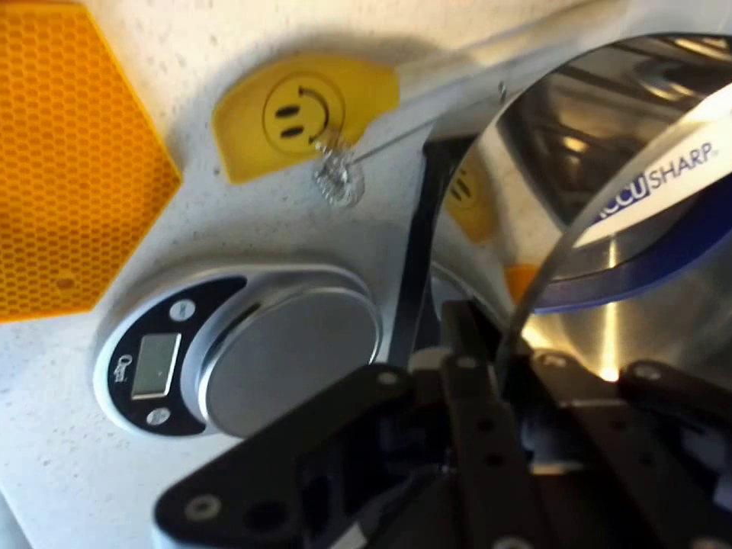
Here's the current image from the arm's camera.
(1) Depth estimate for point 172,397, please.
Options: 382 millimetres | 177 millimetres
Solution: 382 millimetres
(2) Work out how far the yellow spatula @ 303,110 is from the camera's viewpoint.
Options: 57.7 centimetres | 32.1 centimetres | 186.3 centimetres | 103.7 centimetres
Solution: 32.1 centimetres
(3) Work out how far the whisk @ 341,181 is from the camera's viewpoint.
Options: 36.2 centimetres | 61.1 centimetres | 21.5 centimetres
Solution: 36.2 centimetres
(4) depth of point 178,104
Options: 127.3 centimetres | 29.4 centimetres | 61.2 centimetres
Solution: 29.4 centimetres
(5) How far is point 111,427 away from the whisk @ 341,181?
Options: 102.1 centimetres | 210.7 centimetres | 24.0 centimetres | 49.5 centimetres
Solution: 24.0 centimetres
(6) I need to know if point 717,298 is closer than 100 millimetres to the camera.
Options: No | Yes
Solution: No
